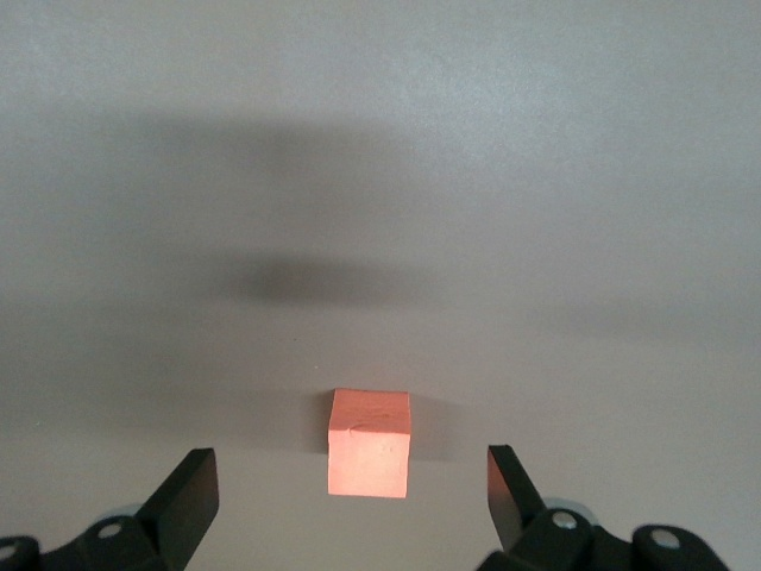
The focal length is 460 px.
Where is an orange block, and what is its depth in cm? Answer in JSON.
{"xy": [370, 444], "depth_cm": 34.2}
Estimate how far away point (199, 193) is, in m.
0.34
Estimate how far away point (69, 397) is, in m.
0.40
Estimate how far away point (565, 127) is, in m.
0.32
